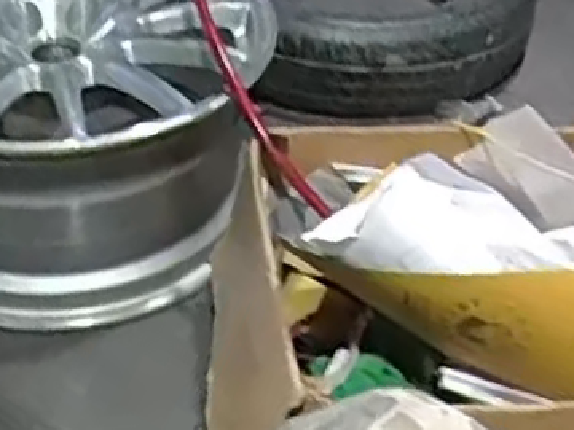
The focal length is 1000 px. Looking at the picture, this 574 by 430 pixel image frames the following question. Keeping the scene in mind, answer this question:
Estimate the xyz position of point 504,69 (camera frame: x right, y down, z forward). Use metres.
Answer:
(0.297, -0.200, 1.389)

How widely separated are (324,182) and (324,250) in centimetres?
27.3

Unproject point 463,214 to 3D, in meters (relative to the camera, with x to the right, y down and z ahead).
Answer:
(0.136, -0.001, 0.787)

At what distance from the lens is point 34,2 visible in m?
1.140

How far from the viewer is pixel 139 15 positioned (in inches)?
44.25

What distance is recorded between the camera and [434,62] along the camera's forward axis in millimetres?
1334

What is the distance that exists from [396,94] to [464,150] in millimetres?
344

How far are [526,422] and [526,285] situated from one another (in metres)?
0.106

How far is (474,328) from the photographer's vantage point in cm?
76.7

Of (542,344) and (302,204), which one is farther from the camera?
(302,204)

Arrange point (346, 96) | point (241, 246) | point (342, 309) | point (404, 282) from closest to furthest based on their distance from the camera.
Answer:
point (404, 282) < point (342, 309) < point (241, 246) < point (346, 96)

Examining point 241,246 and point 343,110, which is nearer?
point 241,246

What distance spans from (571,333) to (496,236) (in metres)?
0.089

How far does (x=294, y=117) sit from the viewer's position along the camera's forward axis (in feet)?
4.479

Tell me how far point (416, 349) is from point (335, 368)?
81mm

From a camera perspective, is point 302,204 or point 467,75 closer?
point 302,204

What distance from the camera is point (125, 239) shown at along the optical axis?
111.0 cm

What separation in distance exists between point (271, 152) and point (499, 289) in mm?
297

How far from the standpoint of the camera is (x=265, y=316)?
84.4 cm

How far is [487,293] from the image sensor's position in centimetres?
74.5

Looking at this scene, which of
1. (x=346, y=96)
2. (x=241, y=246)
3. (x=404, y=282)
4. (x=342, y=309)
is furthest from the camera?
(x=346, y=96)

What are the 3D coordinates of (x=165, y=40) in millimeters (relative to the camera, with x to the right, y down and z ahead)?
(-132, -189, 1073)

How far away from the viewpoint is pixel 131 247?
3.682 feet
